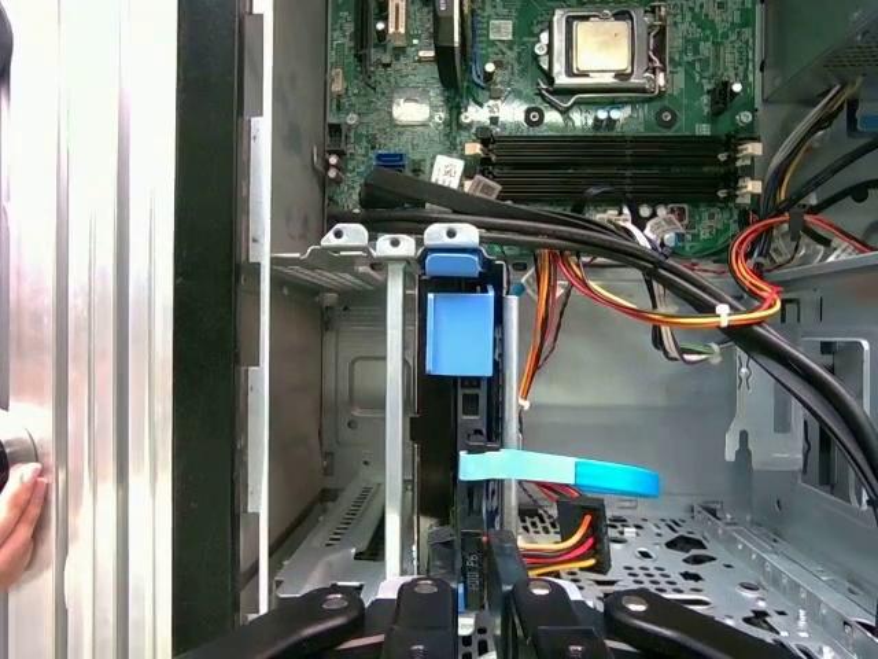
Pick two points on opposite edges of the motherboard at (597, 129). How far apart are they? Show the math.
Physical size ≈ 24.7 cm
Endpoints: (328, 129), (756, 129)
Apparent size = 756 - 328 = 428 px
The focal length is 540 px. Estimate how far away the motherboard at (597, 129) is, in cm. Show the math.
Depth = focal length × physical size / apparent size = 540 × 24.7 / 428 = 31.2 cm
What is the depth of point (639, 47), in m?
0.307
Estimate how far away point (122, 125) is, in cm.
34.1
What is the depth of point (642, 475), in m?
0.170
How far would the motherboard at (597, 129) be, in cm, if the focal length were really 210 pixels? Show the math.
Depth = focal length × physical size / apparent size = 210 × 24.7 / 428 = 12.1 cm
